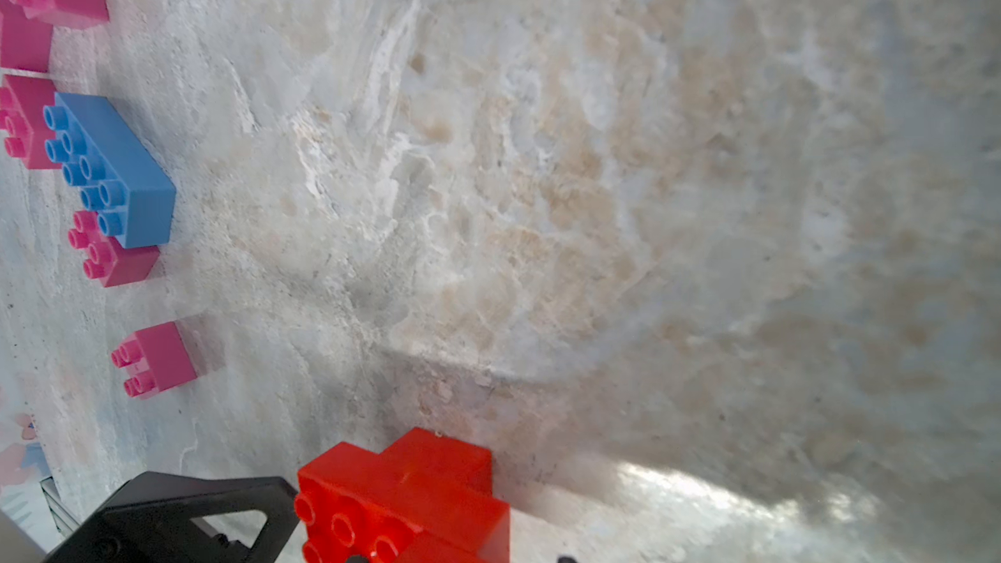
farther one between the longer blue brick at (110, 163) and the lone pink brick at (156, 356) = lone pink brick
